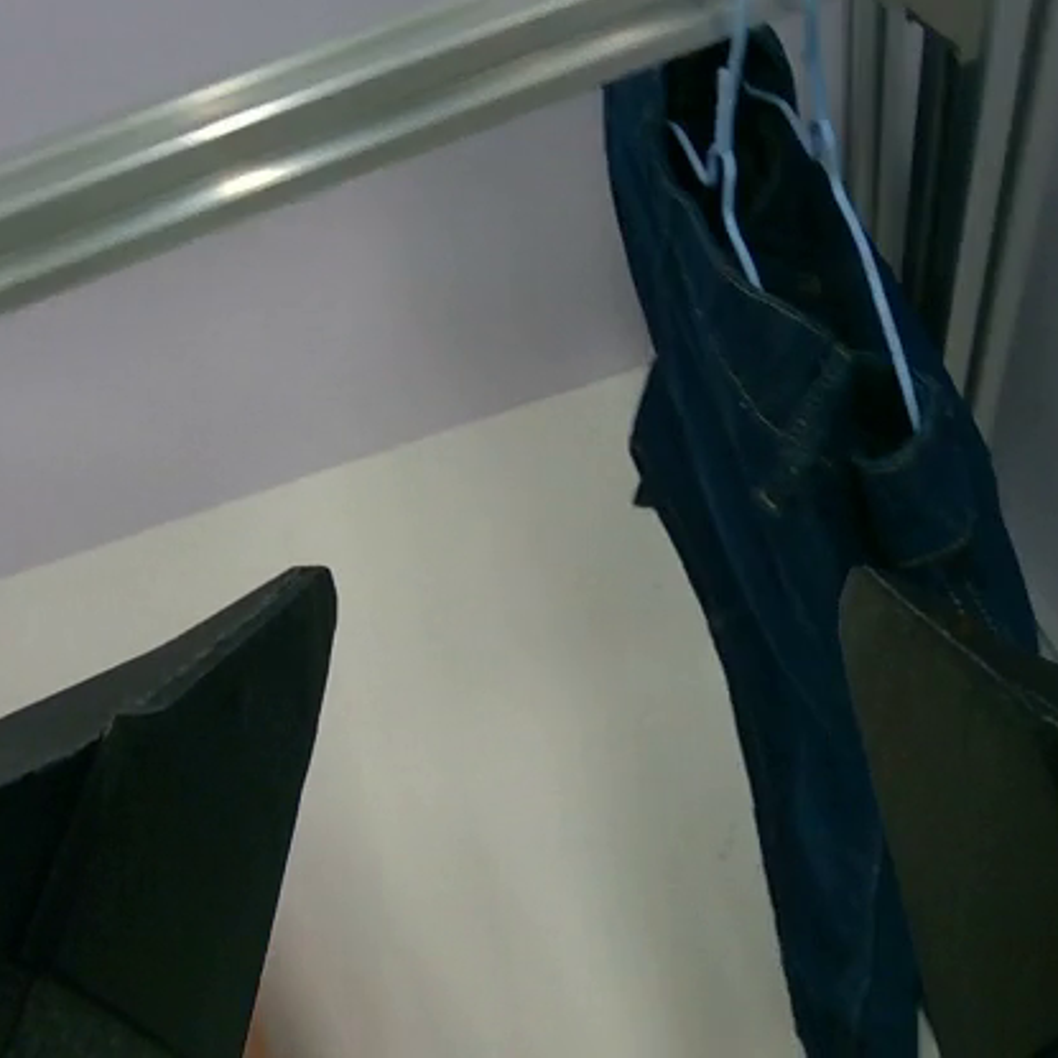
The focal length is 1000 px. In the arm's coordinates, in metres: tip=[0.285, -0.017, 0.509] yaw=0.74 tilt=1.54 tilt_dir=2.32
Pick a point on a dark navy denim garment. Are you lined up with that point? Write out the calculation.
Dark navy denim garment: at (786, 478)
Going straight down, the gripper lands at: (763, 1055)
Gap right in the picture ≈ 0.038 m
Gap up in the picture ≈ 0.117 m
Picture right, in the arm's axes = (cos(yaw), sin(yaw)) = (cos(0.74), sin(0.74)) = (0.738, 0.674)
Picture up, in the arm's axes = (-sin(yaw), cos(yaw)) = (-0.674, 0.738)
Move = gap right * picture right + gap up * picture up = 0.038 * (0.738, 0.674) + 0.117 * (-0.674, 0.738) = (-0.051, 0.112) m
Target = tip + move = (0.285, -0.017) + (-0.051, 0.112) = (0.234, 0.095) m
Length of the move = sqrt((-0.051)^2 + 0.112^2) = 0.123 m
Lined up (within 0.02 m)? 0.123 >= 0.02, so no
